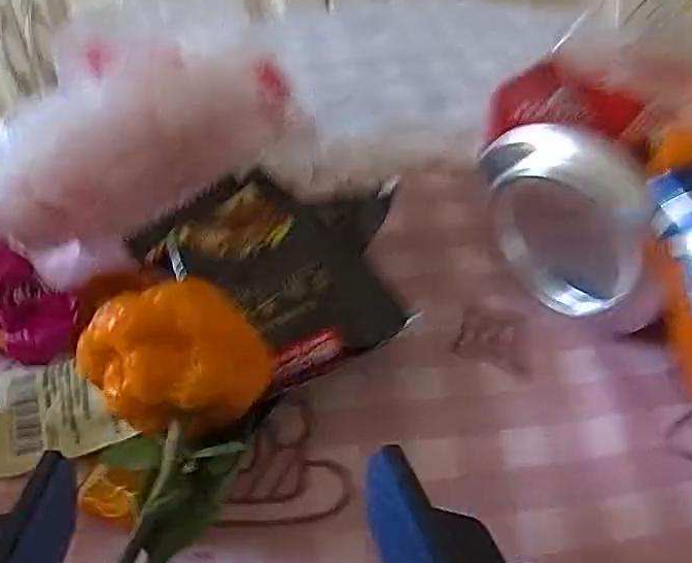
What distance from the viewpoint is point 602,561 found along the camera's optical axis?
0.434 ft

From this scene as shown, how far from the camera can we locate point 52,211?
181mm

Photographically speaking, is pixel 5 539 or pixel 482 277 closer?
pixel 5 539

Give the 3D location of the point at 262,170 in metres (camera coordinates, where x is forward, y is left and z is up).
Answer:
(0.211, 0.028, 0.037)

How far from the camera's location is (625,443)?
15.6cm

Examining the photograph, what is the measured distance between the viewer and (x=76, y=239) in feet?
0.617

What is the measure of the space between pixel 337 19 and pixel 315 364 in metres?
0.286

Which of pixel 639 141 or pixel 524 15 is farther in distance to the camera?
pixel 524 15

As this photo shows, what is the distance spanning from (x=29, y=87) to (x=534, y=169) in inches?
32.16

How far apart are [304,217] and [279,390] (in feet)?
0.192

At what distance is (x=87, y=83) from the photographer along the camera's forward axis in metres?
0.172

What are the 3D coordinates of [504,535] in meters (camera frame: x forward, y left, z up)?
(0.140, -0.039, -0.059)

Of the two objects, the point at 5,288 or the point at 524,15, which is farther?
the point at 524,15

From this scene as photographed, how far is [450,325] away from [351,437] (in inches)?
1.93

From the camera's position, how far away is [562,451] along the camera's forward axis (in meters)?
0.156

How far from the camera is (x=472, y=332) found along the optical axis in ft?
0.615

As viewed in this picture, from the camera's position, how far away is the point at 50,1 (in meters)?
0.688
